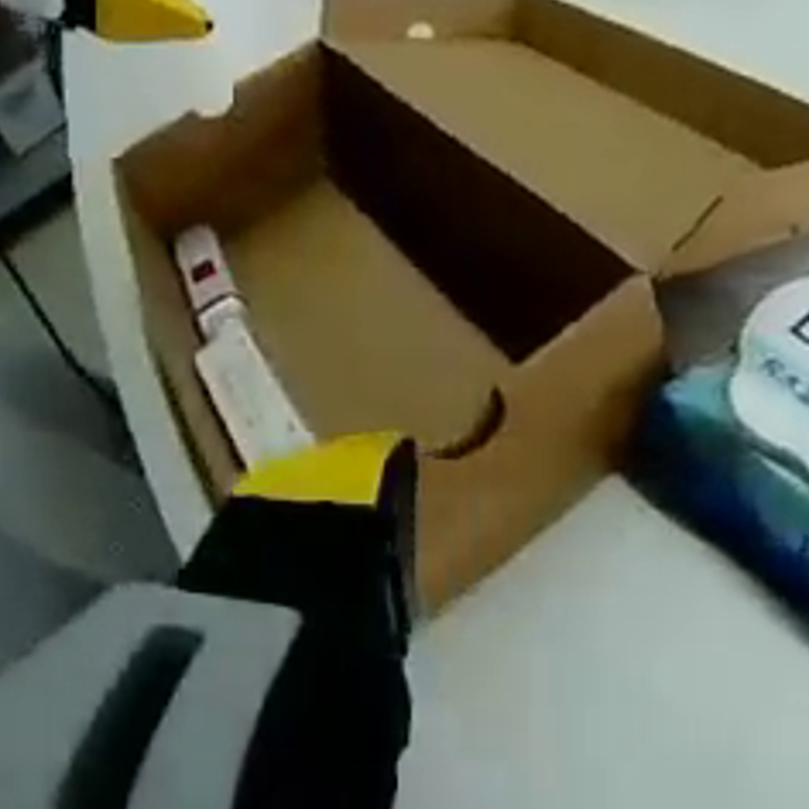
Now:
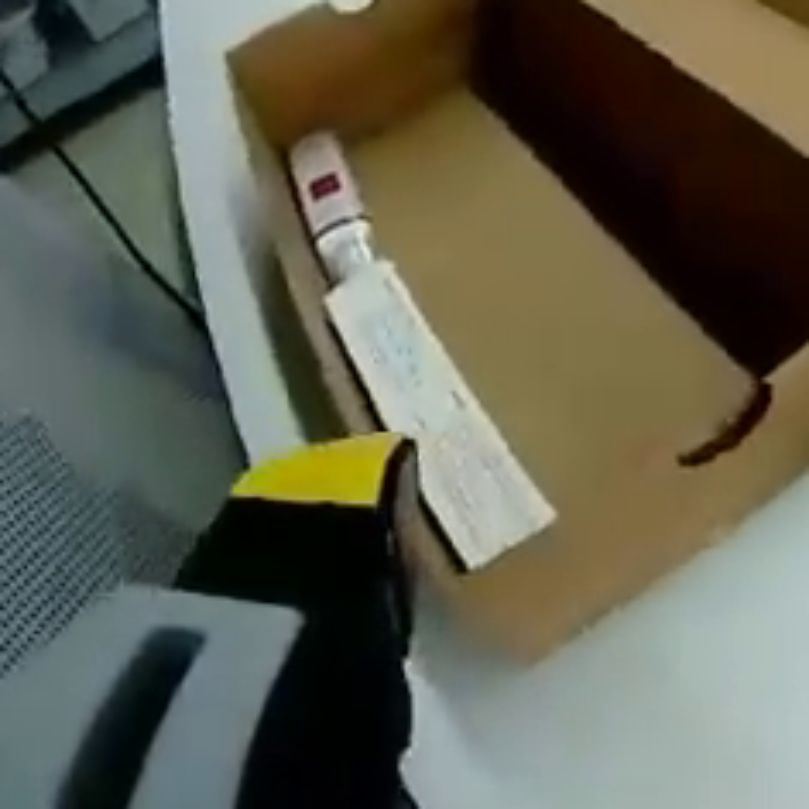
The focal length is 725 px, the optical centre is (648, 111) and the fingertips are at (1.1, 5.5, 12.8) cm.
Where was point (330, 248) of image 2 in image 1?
[210, 324]
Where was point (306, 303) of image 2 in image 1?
[181, 372]
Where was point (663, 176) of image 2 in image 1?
[467, 236]
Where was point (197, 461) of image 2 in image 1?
[114, 523]
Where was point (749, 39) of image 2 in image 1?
[544, 108]
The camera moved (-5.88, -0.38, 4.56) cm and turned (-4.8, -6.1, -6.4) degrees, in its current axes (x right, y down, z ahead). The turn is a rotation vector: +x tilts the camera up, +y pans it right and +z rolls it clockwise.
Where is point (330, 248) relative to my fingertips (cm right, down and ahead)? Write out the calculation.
In image 1: (210, 324)
Lens distortion: too large to triangulate
Depth ≈ 28.9 cm
Right of the camera ≈ -13.8 cm
Down from the camera ≈ 6.0 cm
Offset = (right, down, depth) - fingertips = (-13.8, 6.0, 28.9) - (1.1, 5.5, 12.8) = (-14.9, 0.5, 16.1) cm
If I closed now, would that point be between the fingertips? no
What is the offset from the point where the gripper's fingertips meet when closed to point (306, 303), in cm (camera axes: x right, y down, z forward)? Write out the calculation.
In image 1: (181, 372)
Lens distortion: too large to triangulate
Depth ≈ 21.4 cm
Right of the camera ≈ -11.3 cm
Down from the camera ≈ 6.3 cm
Offset = (right, down, depth) - fingertips = (-11.3, 6.3, 21.4) - (1.1, 5.5, 12.8) = (-12.4, 0.8, 8.6) cm
If I closed now, would that point be between the fingertips? no
